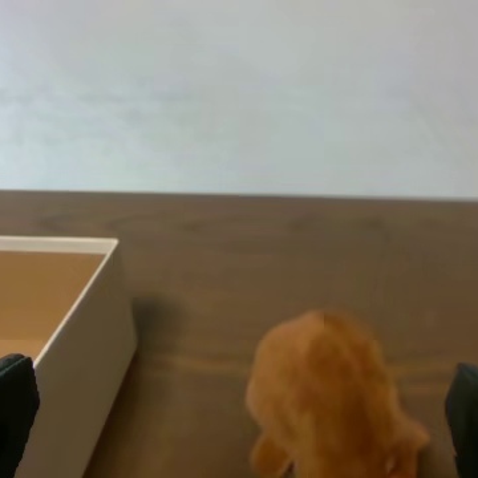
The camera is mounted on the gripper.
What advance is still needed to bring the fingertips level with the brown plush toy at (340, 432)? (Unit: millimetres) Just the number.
82
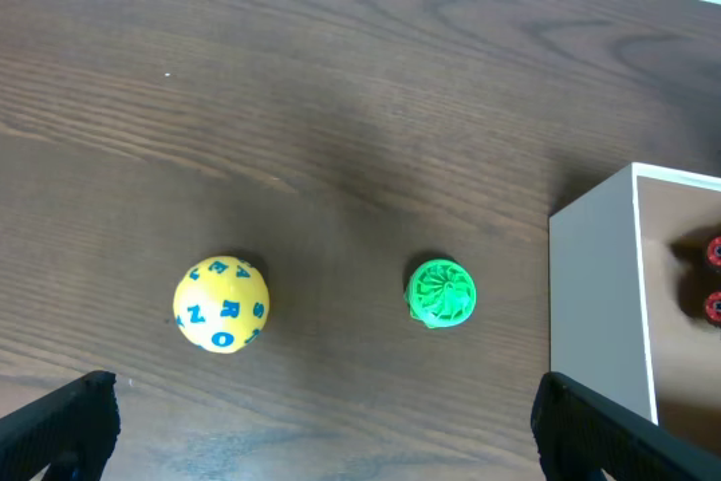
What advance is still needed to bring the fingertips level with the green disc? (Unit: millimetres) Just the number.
205
